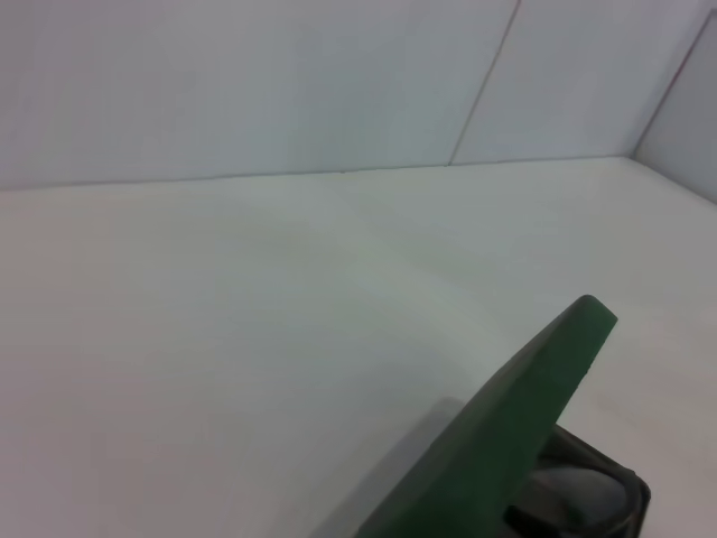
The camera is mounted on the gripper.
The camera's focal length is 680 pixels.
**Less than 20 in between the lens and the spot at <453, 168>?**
no

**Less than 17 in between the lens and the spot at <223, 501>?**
yes

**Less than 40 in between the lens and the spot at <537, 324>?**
yes

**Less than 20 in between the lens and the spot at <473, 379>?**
yes

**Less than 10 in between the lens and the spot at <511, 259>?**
no

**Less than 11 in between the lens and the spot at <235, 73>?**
no

